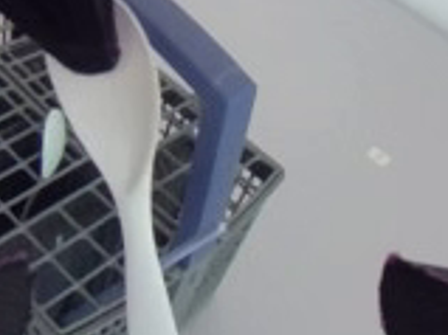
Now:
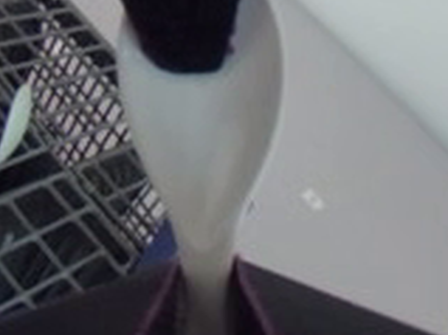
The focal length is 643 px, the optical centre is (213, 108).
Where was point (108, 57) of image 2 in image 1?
hidden
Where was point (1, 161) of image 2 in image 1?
[48, 176]
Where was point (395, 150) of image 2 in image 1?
out of view
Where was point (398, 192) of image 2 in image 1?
out of view
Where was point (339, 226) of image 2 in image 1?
[407, 178]
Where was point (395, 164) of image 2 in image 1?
out of view
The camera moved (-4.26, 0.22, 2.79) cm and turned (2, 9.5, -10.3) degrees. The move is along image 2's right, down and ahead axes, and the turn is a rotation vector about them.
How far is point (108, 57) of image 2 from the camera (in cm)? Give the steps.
In image 1: hidden, so can't triangulate
Estimated depth ≈ 31.4 cm
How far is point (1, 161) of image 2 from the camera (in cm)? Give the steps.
In image 1: (48, 176)
Lens distortion: too large to triangulate
Estimated depth ≈ 22.8 cm
